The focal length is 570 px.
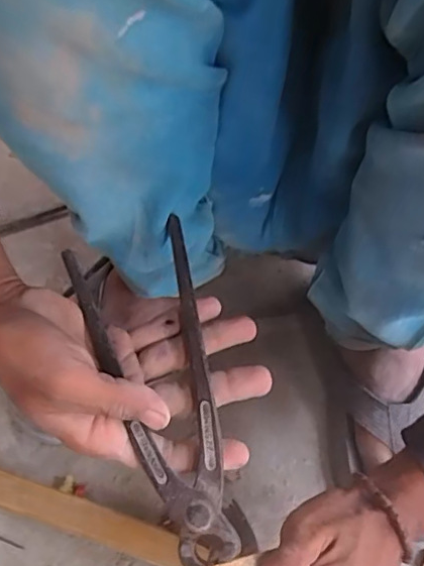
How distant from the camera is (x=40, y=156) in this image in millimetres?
274

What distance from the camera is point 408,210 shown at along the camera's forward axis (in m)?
0.258

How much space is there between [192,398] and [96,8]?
0.187 m

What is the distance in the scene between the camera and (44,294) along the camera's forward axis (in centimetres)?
32.0

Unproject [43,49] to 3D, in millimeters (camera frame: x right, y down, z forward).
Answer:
(-58, -77, 208)

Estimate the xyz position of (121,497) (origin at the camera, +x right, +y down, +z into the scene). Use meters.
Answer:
(-0.074, 0.177, 0.437)

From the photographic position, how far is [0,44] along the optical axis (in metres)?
0.204

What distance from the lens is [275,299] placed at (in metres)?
0.596

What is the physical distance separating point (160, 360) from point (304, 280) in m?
0.299

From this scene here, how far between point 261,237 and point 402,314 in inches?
6.67

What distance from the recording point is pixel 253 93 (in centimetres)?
31.0

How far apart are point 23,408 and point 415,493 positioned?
227 millimetres

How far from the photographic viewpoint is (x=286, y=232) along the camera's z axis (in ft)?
1.468

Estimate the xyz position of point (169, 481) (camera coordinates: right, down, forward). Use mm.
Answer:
(-22, 104, 283)

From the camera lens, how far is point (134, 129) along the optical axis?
26.3 cm

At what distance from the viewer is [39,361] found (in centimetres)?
26.7
